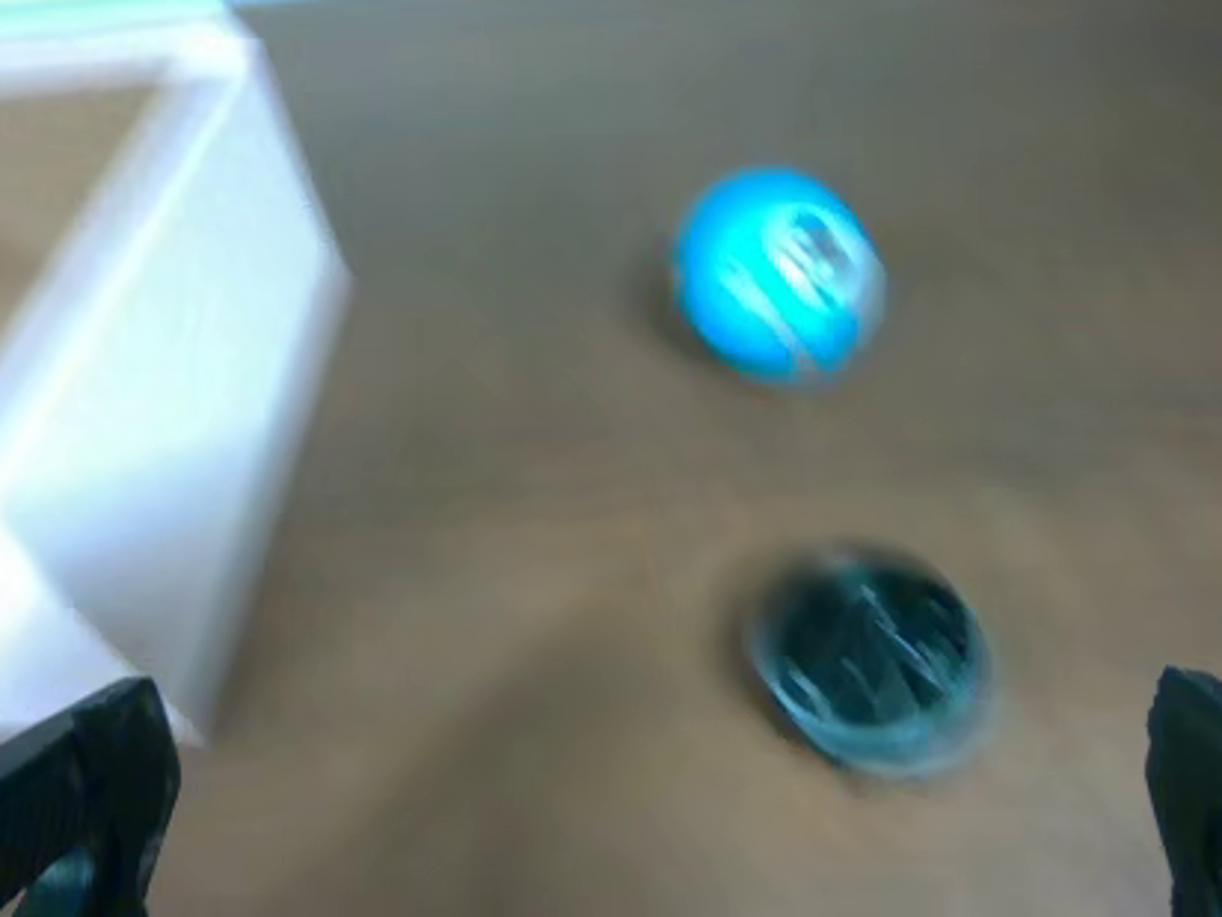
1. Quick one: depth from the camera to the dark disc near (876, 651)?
21.9 cm
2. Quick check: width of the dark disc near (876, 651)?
5.4 cm
